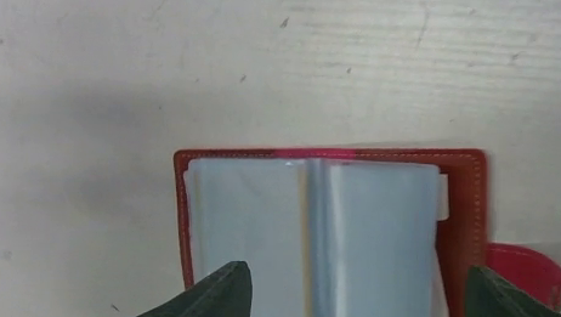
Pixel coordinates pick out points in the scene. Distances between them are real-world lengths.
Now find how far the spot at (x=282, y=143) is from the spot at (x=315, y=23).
around 58 mm
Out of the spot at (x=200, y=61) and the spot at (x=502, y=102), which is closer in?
the spot at (x=502, y=102)
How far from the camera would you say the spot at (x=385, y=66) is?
around 232 mm
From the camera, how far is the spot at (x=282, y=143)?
around 260 mm
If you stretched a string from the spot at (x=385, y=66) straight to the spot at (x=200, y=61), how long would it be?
around 95 mm
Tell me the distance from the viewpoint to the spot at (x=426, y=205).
around 223 mm
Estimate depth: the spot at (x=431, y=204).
around 223 mm
